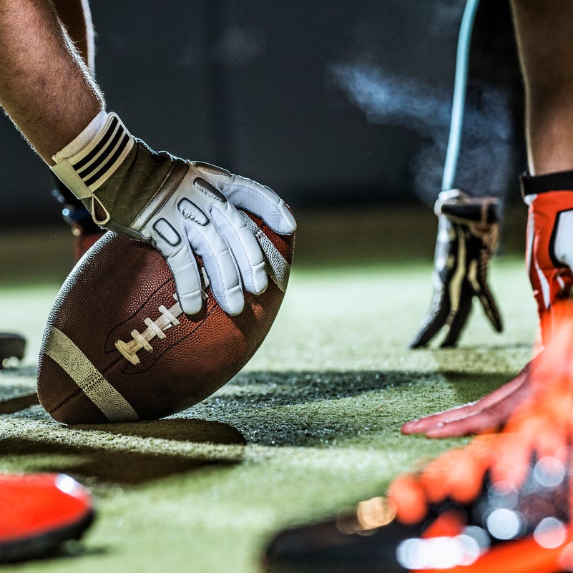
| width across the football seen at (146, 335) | 168 millimetres |
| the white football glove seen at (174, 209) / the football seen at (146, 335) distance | 113 millimetres |
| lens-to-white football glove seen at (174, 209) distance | 1159 millimetres |
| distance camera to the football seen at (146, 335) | 1178 millimetres |
